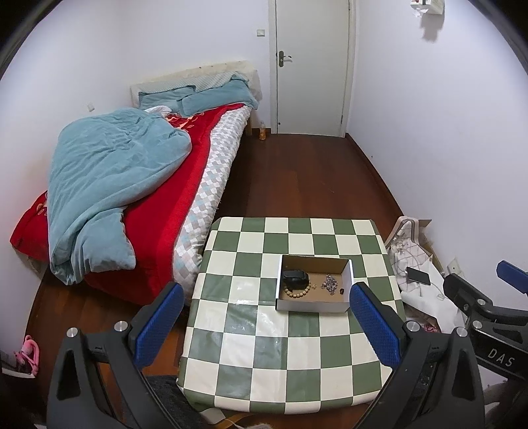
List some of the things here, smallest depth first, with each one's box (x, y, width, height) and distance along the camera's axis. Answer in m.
- white cardboard box: [276, 255, 78, 58]; 0.468 m
- silver chain: [321, 275, 17, 20]; 0.491 m
- bed: [11, 61, 251, 244]; 0.570 m
- red blanket: [85, 104, 158, 201]; 0.582 m
- black smartphone: [406, 267, 25, 18]; 0.725 m
- blue pillow: [180, 79, 78, 38]; 1.650 m
- blue pillow: [139, 86, 56, 27]; 1.709 m
- plastic bottle: [259, 121, 7, 20]; 2.146 m

